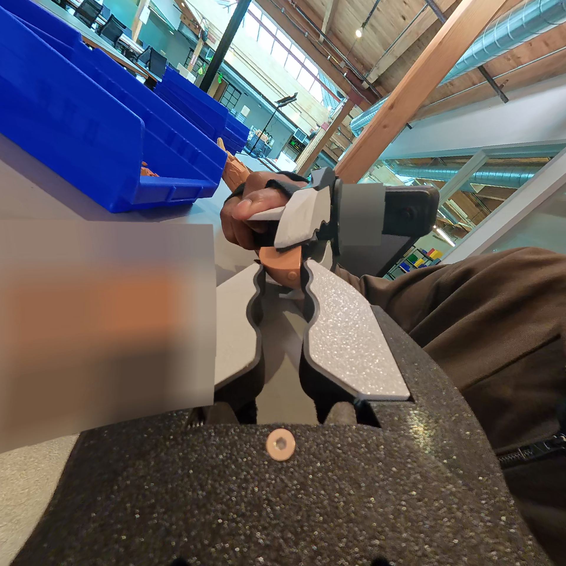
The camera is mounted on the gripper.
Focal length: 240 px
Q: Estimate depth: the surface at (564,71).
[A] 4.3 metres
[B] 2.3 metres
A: [B]
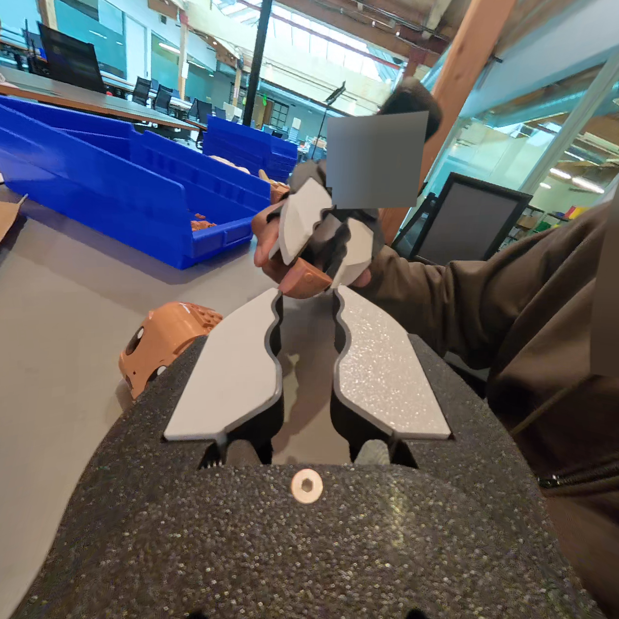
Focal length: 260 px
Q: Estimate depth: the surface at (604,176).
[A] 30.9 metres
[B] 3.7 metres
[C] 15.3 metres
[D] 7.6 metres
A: [B]
